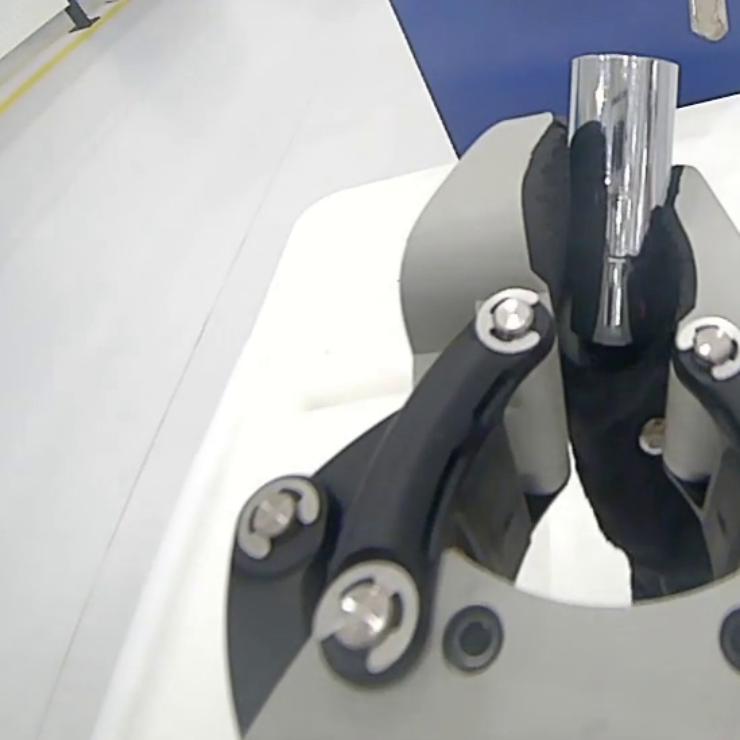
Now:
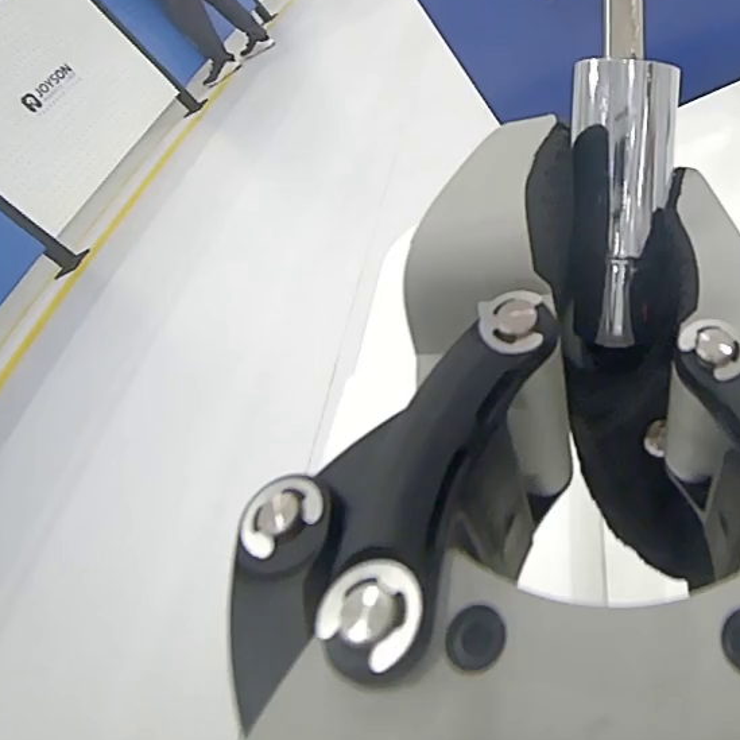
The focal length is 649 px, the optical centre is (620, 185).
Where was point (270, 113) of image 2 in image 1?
[168, 45]
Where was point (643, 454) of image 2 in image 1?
moved
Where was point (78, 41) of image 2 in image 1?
out of view
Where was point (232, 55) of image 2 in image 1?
out of view
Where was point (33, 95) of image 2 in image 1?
out of view
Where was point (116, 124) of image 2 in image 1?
out of view
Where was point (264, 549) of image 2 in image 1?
on the gripper
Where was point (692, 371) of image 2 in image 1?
on the gripper
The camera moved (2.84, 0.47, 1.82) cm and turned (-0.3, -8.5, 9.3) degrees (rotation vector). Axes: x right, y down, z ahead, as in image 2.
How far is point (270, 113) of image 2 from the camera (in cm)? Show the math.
Match in image 1: (168, 45)
Lens distortion: too large to triangulate
Depth by eye: about 334.2 cm
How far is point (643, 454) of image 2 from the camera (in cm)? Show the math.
Match in image 1: it moved, so can't triangulate
Depth by eye: about 10.6 cm
